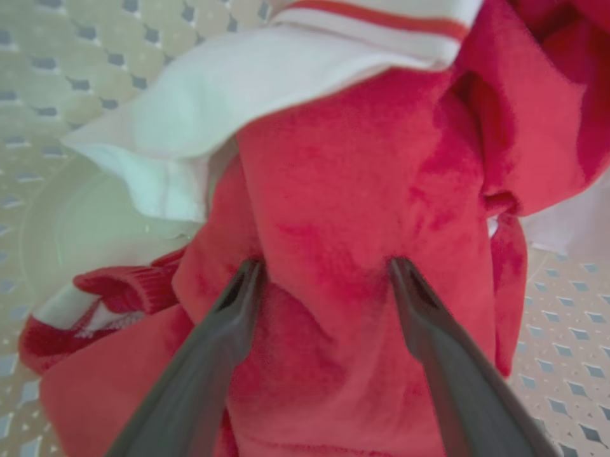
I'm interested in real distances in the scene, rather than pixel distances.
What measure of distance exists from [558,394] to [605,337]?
35mm

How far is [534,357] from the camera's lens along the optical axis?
0.472 ft

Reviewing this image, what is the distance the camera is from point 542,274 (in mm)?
165

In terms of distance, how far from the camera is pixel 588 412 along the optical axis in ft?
0.381

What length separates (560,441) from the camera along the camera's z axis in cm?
11.6

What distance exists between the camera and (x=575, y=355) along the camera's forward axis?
0.436 feet

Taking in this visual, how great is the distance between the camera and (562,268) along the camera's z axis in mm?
159

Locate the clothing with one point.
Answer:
(359,158)

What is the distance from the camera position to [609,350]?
12.5 cm

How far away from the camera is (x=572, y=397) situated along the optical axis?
0.404ft

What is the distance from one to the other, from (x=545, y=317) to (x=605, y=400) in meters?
0.046

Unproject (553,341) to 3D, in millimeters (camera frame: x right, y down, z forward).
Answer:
(125, 57, 143)

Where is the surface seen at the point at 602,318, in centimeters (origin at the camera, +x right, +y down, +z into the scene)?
(14.3, 4.3, 13.4)
